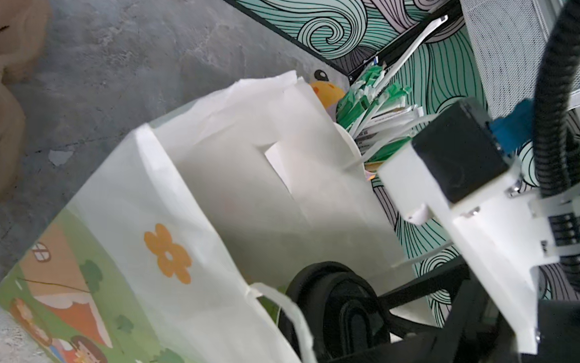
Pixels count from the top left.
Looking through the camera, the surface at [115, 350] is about 20.8 cm away.
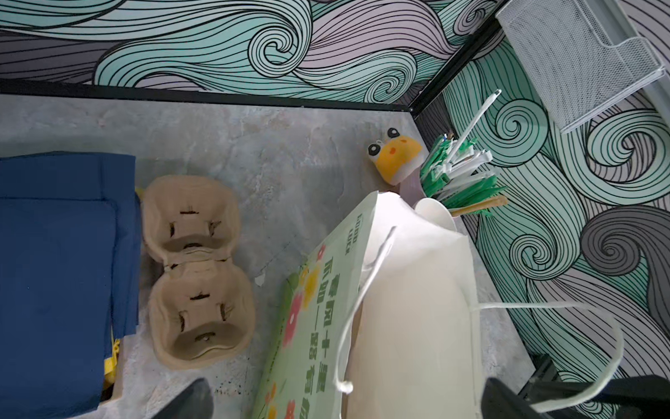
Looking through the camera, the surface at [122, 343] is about 30.0 cm away.
